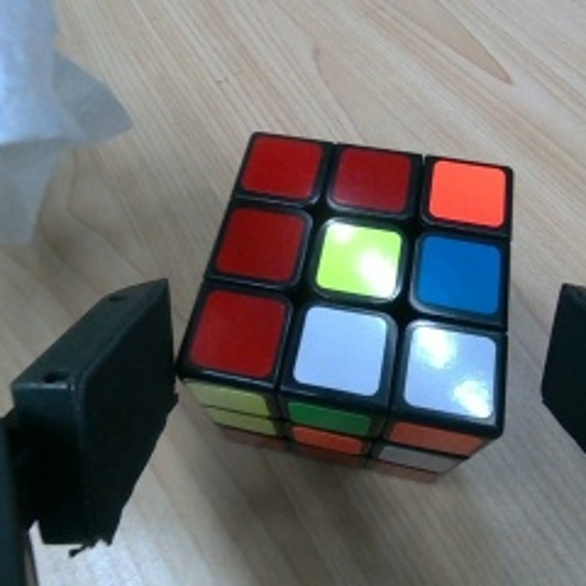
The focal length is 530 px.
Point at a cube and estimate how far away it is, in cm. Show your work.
Pixel: (352, 286)
Edge pixels: (200, 285), (505, 329)
Apparent size = √((505 - 200)² + (329 - 285)²) = 308 px
Real size ≈ 5.4 cm
Depth = focal length · real size / apparent size = 530 · 5.4 / 308 = 9.3 cm
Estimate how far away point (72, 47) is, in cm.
21.4
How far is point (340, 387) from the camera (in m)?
0.088
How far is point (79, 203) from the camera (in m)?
0.177
